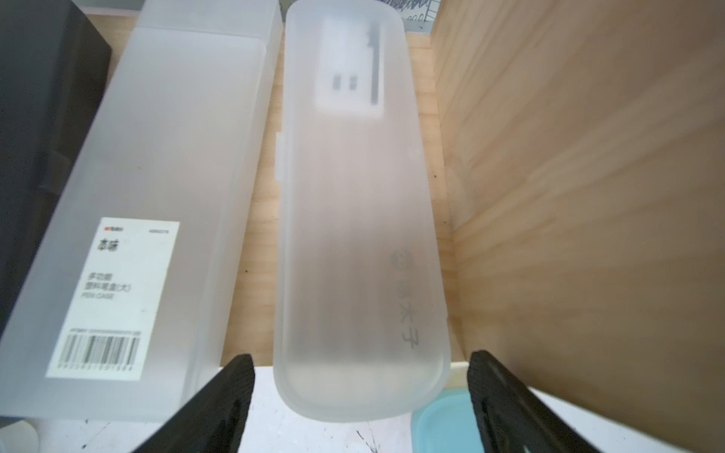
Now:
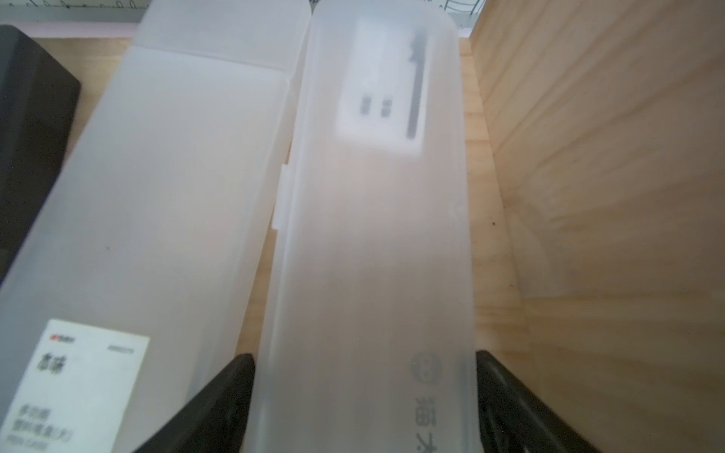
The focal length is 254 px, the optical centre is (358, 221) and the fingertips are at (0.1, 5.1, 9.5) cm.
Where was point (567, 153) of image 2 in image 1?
[475, 111]
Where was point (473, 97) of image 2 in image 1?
[429, 80]
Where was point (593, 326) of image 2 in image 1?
[485, 232]
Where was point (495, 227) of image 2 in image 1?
[436, 179]
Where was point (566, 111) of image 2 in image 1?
[475, 80]
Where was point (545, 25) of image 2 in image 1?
[467, 21]
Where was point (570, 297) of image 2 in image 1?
[474, 216]
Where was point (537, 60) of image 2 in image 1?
[463, 47]
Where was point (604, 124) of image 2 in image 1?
[491, 84]
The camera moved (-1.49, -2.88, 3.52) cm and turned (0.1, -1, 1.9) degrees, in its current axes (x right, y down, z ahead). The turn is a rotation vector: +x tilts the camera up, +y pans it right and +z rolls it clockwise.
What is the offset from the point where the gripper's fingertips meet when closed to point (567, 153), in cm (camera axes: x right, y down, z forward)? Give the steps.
Match in image 1: (475, 111)
Lens distortion: small
Corrected for the turn = (475, 111) rotated by (-0.1, 1, -1.9) degrees = (477, 107)
Shift in x = 477 - 567 = -90 px
Pixels from centre = 477 - 358 = 119 px
Depth = (focal length * move right - pixels from centre * move ahead) / shift = (254 * (-1.49) - 119 * 3.52) / (-90) = (-378.46 - 418.88) / (-90) = -797.34 / (-90) = 8.9 cm
Right of the camera ~ 7.3 cm
Down from the camera ~ -2.2 cm
Offset = (right, down, depth) - fingertips = (7.3, -2.2, 8.9) - (0.1, 5.1, 9.5) = (7.2, -7.3, -0.6) cm
Between the fingers? no
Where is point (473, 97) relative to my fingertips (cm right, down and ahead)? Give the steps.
Match in image 1: (429, 80)
Lens distortion: small
Corrected for the turn = (429, 80) rotated by (-0.1, 1, -1.9) degrees = (429, 78)
Shift in x = 429 - 473 = -44 px
Pixels from centre = 429 - 358 = 71 px
Depth = (focal length * move right - pixels from centre * move ahead) / shift = (254 * (-1.49) - 71 * 3.52) / (-44) = (-378.46 - 249.92) / (-44) = -628.38 / (-44) = 14.3 cm
Right of the camera ~ 6.5 cm
Down from the camera ~ -6.5 cm
Offset = (right, down, depth) - fingertips = (6.5, -6.5, 14.3) - (0.1, 5.1, 9.5) = (6.4, -11.6, 4.8) cm
Between the fingers? no
